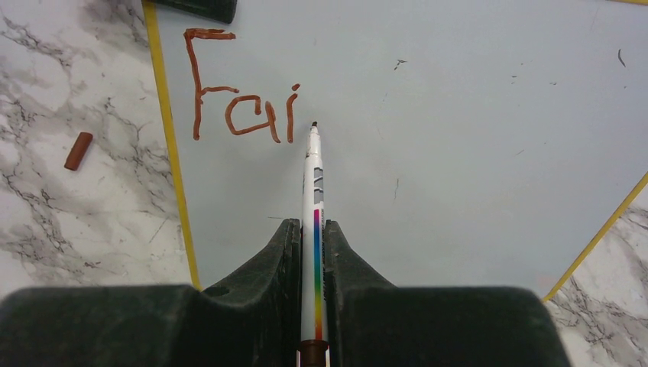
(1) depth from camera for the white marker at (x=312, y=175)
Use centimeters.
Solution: Approx. 16.5 centimeters
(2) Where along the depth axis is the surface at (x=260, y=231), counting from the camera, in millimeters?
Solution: Approx. 259 millimeters
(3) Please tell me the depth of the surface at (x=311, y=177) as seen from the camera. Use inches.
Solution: Approx. 6.4 inches
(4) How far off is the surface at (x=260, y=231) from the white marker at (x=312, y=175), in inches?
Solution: Approx. 4.4 inches
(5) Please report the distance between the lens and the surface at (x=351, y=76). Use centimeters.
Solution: Approx. 19.5 centimeters
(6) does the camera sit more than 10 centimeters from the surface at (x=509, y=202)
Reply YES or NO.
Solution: YES
